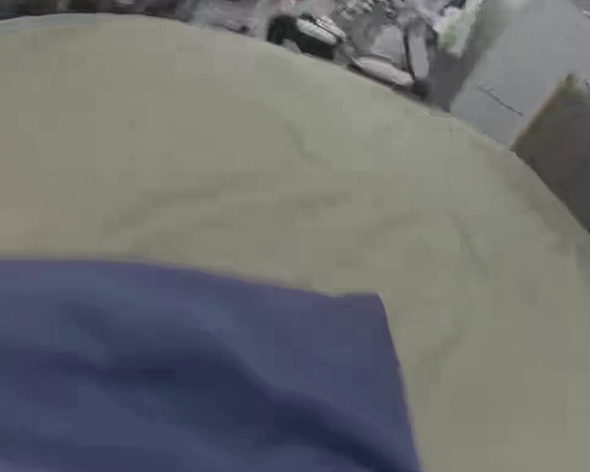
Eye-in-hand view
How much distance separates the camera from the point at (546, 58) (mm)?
About 2338 mm from the camera.

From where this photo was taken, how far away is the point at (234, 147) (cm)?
32.6 cm or so.

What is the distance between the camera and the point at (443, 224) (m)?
Roughly 0.353 m.

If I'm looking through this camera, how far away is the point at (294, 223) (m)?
It's 0.260 m away.

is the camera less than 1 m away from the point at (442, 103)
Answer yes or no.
No

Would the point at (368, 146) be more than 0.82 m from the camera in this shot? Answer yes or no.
No

